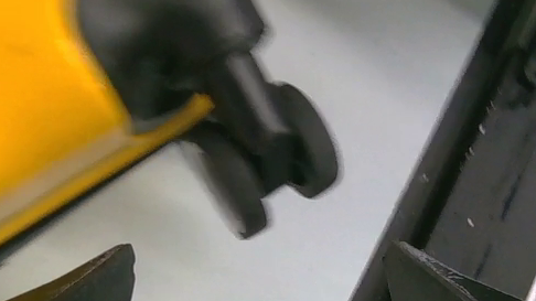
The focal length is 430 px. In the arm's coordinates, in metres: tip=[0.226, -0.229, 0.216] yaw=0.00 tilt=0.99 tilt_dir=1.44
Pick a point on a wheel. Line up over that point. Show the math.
Wheel: at (225, 169)
Spot straight below the gripper: (218, 243)
Offset right in the image: about -0.012 m
Offset up in the image: about 0.032 m
Image right, in the arm's axes = (cos(yaw), sin(yaw)) = (cos(0.00), sin(0.00)) = (1.000, 0.000)
Image up, in the arm's axes = (-sin(yaw), cos(yaw)) = (0.000, 1.000)
Move = offset right * image right + offset up * image up = -0.012 * (1.000, 0.000) + 0.032 * (0.000, 1.000) = (-0.012, 0.032) m
New position = tip + move = (0.226, -0.229) + (-0.012, 0.032) = (0.214, -0.197) m
Length of the move = sqrt((-0.012)^2 + 0.032^2) = 0.034 m
Already lined up (within 0.02 m)? 0.034 >= 0.02, so no
